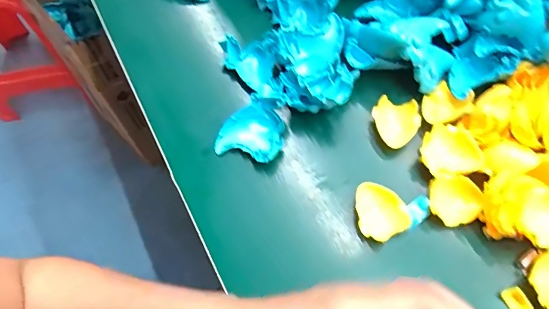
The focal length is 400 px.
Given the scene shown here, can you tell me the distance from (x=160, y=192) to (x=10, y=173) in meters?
0.521

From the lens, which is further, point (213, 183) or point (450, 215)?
point (213, 183)

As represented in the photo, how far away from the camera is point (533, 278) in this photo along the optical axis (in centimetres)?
29.1

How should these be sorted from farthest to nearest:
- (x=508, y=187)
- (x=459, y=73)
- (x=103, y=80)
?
1. (x=103, y=80)
2. (x=459, y=73)
3. (x=508, y=187)

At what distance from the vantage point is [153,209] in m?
1.125

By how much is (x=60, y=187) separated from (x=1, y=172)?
0.204m

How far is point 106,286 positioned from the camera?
29.0cm

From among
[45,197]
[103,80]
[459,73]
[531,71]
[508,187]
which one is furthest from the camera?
[45,197]

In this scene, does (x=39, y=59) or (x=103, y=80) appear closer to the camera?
(x=103, y=80)

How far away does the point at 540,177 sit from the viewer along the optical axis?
29.6 centimetres

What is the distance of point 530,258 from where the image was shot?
29.7 cm

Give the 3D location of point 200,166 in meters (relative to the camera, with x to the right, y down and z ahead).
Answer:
(-0.067, 0.011, 0.361)

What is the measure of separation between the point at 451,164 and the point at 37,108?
1.230 m

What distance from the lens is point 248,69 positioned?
0.389 m

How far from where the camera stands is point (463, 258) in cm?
31.7

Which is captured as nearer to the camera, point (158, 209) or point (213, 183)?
point (213, 183)

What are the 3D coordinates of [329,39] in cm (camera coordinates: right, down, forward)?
(4.9, -10.2, 35.4)

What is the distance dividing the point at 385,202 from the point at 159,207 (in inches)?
35.87

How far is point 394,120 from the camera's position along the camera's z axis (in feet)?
1.145

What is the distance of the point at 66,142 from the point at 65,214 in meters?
0.219

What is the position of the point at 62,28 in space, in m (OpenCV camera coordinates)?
(-0.484, -0.288, 0.911)

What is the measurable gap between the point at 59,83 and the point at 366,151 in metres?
1.016

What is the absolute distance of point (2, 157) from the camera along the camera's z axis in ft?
4.082
